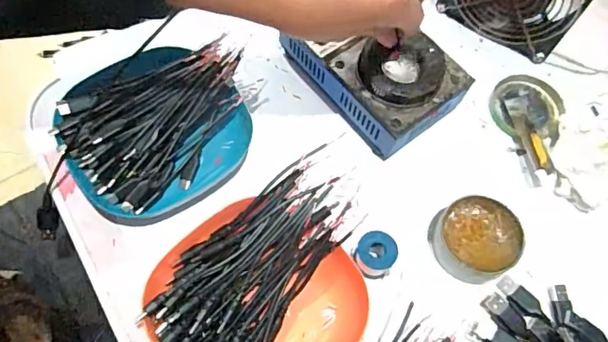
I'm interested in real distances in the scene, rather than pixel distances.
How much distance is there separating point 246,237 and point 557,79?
0.34m

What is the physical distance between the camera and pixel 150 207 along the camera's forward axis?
0.40m

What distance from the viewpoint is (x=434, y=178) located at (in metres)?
0.44

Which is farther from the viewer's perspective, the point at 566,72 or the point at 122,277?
the point at 566,72

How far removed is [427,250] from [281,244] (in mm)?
122

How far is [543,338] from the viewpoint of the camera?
1.225 ft

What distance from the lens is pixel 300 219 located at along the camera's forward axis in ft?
1.23

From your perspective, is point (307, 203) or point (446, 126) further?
point (446, 126)

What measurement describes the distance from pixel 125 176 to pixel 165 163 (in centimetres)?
3.2

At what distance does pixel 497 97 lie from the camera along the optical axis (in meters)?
0.47

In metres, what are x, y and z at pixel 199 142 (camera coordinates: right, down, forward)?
(-0.086, -0.024, 0.418)

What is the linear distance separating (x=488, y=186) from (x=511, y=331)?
12.1 cm

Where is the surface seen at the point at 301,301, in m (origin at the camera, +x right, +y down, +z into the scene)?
(-0.002, 0.097, 0.379)

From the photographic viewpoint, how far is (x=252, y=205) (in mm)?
381

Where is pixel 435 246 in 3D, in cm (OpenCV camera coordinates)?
(10.5, 6.0, 40.9)

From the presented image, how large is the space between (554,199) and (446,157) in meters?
0.10

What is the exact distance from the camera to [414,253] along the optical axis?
1.338ft

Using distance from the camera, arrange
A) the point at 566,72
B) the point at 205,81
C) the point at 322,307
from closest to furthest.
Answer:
1. the point at 322,307
2. the point at 205,81
3. the point at 566,72

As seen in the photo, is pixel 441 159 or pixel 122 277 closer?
pixel 122 277

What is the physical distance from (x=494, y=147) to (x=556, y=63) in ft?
0.39

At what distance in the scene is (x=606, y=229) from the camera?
423 millimetres

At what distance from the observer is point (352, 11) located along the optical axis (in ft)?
1.04

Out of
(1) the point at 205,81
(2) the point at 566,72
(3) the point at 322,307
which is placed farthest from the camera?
(2) the point at 566,72
